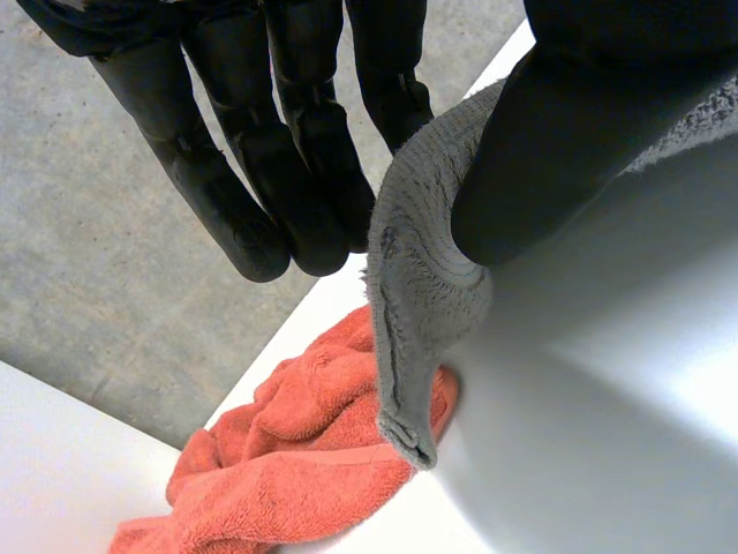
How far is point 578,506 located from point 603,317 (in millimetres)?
86

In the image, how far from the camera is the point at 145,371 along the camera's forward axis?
566 mm

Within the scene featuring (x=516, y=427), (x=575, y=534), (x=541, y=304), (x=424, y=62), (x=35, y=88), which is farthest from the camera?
(x=424, y=62)

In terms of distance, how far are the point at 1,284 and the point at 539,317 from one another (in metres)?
0.559

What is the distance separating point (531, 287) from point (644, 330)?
0.250 ft

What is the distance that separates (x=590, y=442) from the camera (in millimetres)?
182

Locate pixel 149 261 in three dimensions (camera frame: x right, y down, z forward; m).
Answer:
(-0.265, -0.023, 0.541)

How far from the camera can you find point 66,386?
1.768 feet

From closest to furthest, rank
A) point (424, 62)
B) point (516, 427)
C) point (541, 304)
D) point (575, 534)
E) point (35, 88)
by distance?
1. point (575, 534)
2. point (516, 427)
3. point (541, 304)
4. point (35, 88)
5. point (424, 62)

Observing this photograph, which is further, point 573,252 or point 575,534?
point 573,252

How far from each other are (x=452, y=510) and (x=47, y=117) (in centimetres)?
54.5

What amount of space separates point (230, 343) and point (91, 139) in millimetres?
286

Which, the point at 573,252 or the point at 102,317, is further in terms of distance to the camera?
the point at 102,317

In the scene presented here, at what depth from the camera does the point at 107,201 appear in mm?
513

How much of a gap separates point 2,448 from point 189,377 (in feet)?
0.679

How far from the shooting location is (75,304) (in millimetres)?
524

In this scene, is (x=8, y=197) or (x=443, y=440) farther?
(x=8, y=197)

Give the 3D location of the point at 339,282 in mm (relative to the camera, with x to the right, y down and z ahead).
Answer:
(-36, 2, 537)

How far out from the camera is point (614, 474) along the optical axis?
0.551 ft

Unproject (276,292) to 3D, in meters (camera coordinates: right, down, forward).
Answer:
(-0.124, 0.016, 0.599)

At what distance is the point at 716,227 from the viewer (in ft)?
0.653

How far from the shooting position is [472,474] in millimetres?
217

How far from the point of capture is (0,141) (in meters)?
0.470
